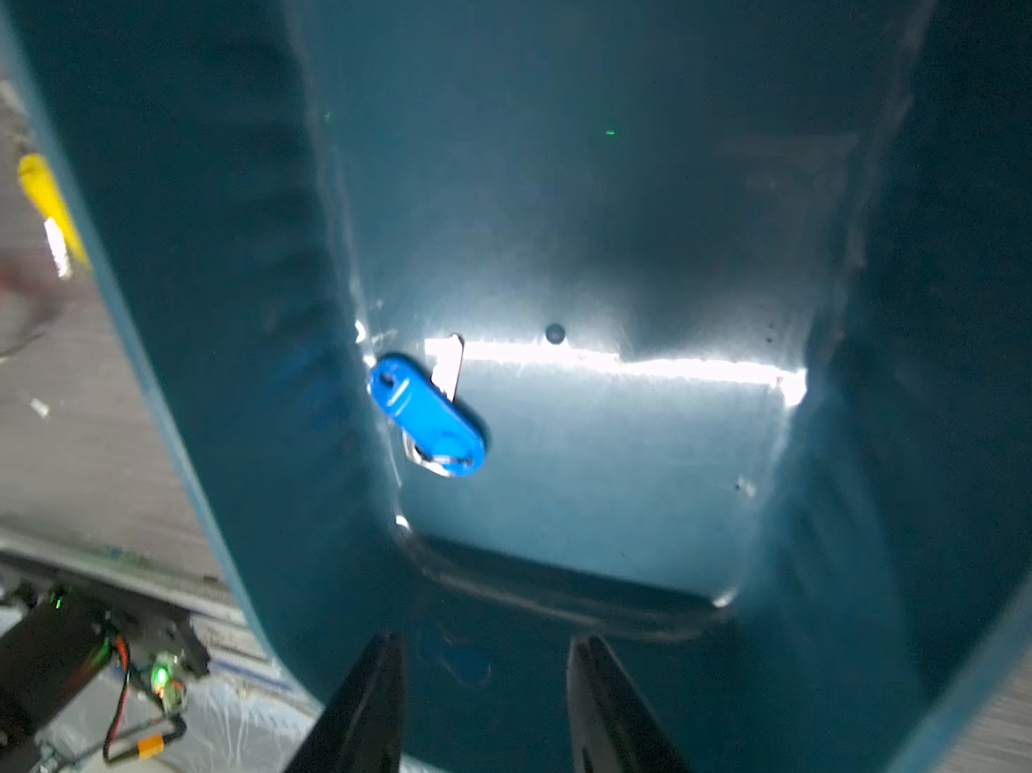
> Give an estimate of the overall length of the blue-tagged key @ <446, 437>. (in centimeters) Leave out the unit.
4.9
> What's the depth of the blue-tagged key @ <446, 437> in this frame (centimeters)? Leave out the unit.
16.7
